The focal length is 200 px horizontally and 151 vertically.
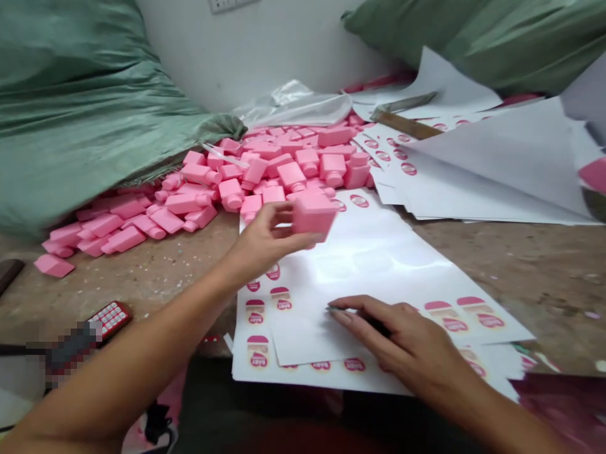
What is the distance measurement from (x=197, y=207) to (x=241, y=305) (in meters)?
0.25

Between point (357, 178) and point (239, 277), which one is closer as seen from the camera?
point (239, 277)

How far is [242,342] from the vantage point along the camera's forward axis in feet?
0.76

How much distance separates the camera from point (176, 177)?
368mm

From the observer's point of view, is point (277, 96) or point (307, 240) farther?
point (277, 96)

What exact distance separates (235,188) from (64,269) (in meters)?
0.42

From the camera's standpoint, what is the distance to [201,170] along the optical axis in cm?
35.1

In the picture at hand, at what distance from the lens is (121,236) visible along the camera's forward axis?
327 mm

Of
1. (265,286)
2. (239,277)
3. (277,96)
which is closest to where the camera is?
(239,277)

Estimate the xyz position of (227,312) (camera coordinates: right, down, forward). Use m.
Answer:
(-0.106, 0.164, 0.267)

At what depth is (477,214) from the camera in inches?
16.22

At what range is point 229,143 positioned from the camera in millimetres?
439

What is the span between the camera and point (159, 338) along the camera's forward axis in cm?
14.5

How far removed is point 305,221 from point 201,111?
788 millimetres

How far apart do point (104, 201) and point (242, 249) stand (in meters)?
0.46

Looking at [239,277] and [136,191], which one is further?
[136,191]

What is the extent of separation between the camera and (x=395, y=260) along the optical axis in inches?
12.62

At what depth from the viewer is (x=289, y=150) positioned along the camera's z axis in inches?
18.59

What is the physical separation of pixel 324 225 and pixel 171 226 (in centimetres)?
31.2

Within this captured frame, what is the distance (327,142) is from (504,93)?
39.9 centimetres

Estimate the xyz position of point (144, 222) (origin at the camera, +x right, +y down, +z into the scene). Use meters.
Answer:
(-0.333, -0.015, 0.345)

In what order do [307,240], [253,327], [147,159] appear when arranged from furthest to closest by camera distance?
1. [147,159]
2. [253,327]
3. [307,240]

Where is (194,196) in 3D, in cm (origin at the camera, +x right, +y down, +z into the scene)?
(-20.6, -8.0, 34.2)
